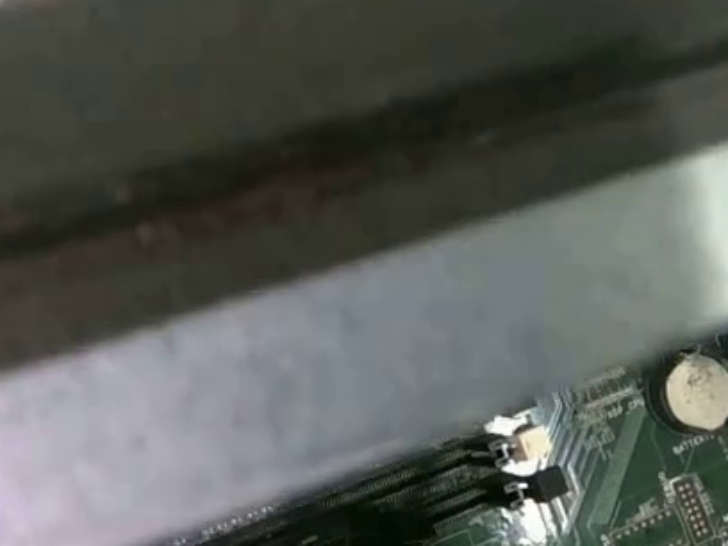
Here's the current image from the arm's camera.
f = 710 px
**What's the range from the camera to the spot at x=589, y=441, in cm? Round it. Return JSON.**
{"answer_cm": 18}

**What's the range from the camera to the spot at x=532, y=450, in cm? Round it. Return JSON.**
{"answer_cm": 17}

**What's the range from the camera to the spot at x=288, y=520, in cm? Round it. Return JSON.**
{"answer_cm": 16}

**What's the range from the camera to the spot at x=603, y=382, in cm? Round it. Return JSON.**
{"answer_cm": 19}

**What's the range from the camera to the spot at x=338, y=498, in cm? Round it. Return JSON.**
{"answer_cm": 17}

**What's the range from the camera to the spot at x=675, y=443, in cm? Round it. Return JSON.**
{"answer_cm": 19}

